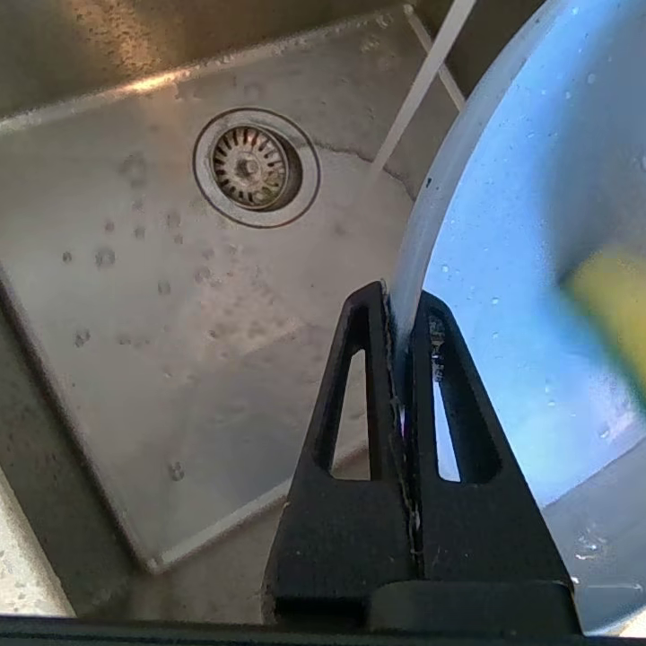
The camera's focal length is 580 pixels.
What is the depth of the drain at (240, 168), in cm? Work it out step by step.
Physical size ≈ 11.4 cm
Opposite edges: (194, 168), (318, 168)
Size in pixels = 318 − 194 = 124 px
Distance = focal length × physical size ÷ size in pixels = 580 × 11.4 ÷ 124 = 53.3 cm
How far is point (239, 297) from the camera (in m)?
0.50
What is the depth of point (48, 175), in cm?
45.3
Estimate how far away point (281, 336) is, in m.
0.51
